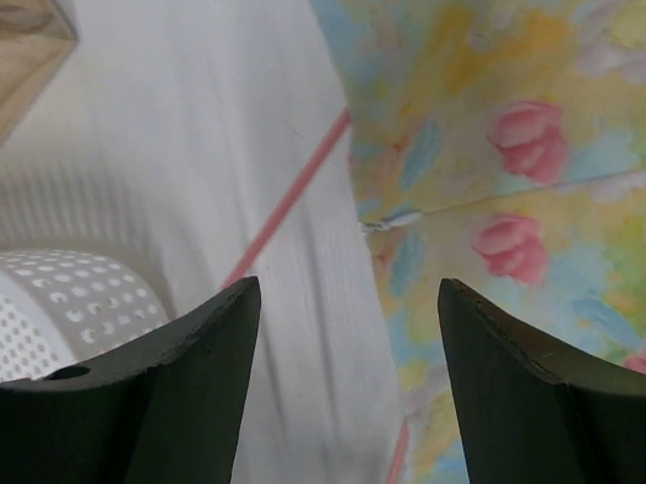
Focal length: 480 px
Pick the farther one: the spot at x=606, y=305 or the spot at x=573, y=453. Answer: spot at x=606, y=305
I'm wondering how far the spot at x=606, y=305 is from the spot at x=627, y=91. [cm] Answer: 8.2
Which of the two, the spot at x=619, y=396 or the spot at x=354, y=4, is further from the camera? Answer: spot at x=354, y=4
Would you say the spot at x=562, y=139 lies more than 7cm from where the camera is? Answer: yes
In terms of distance from the camera, by what margin does the spot at x=16, y=219 exceed the spot at x=627, y=91 (cm)? Answer: 14.9
